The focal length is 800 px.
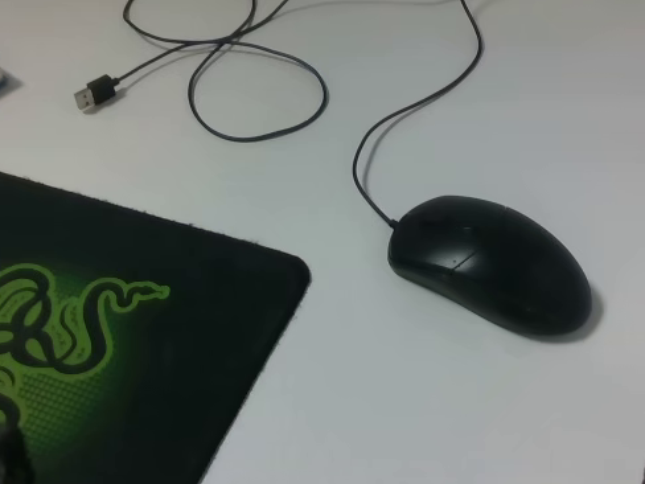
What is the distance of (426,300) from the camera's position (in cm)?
44.3

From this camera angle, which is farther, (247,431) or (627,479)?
(247,431)

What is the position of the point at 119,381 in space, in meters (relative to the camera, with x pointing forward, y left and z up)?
(0.422, 0.107, -0.074)

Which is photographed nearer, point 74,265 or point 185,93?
point 74,265

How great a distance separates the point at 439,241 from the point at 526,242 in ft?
0.147

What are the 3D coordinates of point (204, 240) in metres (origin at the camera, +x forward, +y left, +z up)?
(0.483, 0.071, 0.001)

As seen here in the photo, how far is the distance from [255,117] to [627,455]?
317mm

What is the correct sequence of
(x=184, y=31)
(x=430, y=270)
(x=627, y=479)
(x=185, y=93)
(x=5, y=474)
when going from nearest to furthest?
(x=5, y=474), (x=627, y=479), (x=430, y=270), (x=185, y=93), (x=184, y=31)

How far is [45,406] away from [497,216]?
0.258 m

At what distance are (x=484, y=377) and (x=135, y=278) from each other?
20.5 cm

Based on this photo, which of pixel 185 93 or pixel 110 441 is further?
pixel 185 93

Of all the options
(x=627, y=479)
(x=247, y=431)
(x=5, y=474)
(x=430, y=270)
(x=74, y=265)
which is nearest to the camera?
(x=5, y=474)

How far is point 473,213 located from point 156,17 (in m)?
0.336

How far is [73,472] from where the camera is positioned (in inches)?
15.36

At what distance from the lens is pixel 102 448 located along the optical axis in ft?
1.303

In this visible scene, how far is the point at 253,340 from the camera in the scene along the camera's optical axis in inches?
17.06

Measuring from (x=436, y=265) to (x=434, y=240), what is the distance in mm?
15

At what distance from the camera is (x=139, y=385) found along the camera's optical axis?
0.419 metres

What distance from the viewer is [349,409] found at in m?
0.404

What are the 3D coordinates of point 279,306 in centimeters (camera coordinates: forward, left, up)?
(44.7, 2.4, -3.6)

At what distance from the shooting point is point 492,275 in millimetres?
413

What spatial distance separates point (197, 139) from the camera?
54.4 cm

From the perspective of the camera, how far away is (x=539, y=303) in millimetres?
407
